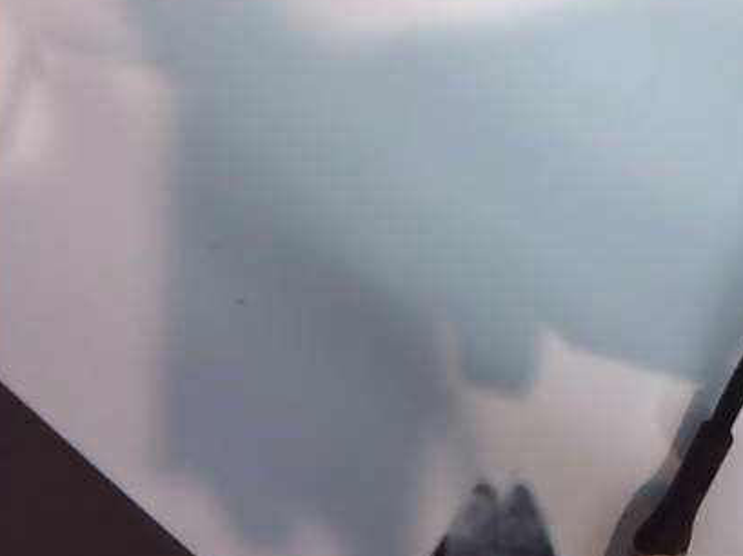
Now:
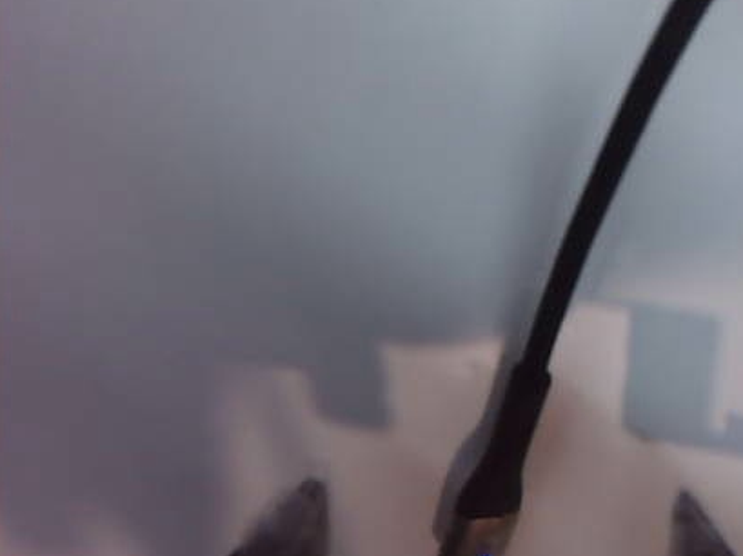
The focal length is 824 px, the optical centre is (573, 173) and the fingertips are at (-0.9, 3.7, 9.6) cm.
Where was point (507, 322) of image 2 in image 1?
[698, 380]
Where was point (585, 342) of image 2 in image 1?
out of view
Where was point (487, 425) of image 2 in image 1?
[668, 466]
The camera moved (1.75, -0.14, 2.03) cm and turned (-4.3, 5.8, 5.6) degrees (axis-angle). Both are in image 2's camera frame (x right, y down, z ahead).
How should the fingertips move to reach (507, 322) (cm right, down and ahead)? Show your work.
Match in image 1: (698, 380)
Lens distortion: small
With the camera's turn undone = (698, 380) rotated by (4.3, -5.8, -5.6) degrees = (629, 305)
Shift in x = 629 - 507 = 122 px
Pixels from centre = 629 - 573 = 56 px
Depth = (focal length * move right - pixels from centre * move ahead) / shift = (824 * 1.75 - 56 * 2.03) / 122 = (1442 - 113.68) / 122 = 1328.32 / 122 = 10.9 cm
Right of the camera = (x - centre x) * depth / focal length = (507 - 573) * 10.9 / 824 = -0.9 cm
Down from the camera = (y - centre y) * depth / focal length = (322 - 173) * 10.9 / 824 = 2.0 cm
Offset = (right, down, depth) - fingertips = (-0.9, 2.0, 10.9) - (-0.9, 3.7, 9.6) = (0.0, -1.7, 1.3) cm
Between the fingers? no
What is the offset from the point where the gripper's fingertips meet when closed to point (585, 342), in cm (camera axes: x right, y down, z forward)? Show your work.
Match in image 1: out of view, so can't triangulate
Estimated depth ~ 11.6 cm
Right of the camera = (x - centre x) * depth / focal length = (585 - 573) * 11.6 / 824 = 0.2 cm
Down from the camera = (y - centre y) * depth / focal length = (342 - 173) * 11.6 / 824 = 2.4 cm
Offset = (right, down, depth) - fingertips = (0.2, 2.4, 11.6) - (-0.9, 3.7, 9.6) = (1.1, -1.3, 2.0) cm
Between the fingers? no
